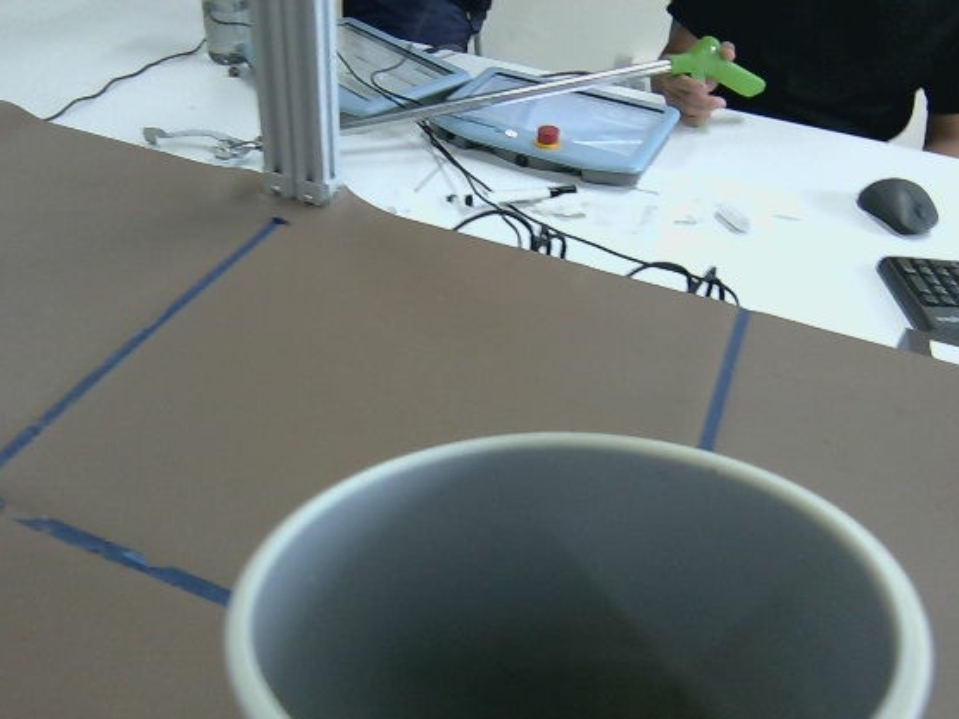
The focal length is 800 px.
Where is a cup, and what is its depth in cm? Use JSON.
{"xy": [518, 628], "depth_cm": 15.6}
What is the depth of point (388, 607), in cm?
15.1
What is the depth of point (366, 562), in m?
0.146
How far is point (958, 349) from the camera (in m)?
0.693
